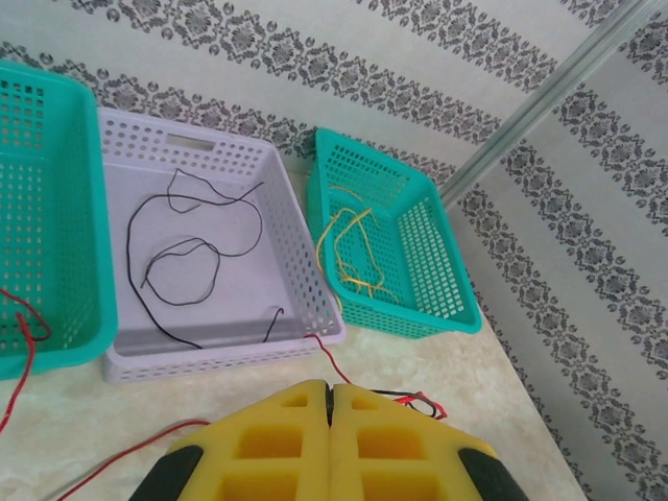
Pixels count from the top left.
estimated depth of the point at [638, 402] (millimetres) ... 655
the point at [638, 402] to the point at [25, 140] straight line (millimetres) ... 953
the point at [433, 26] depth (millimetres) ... 609
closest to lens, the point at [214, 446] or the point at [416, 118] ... point at [214, 446]
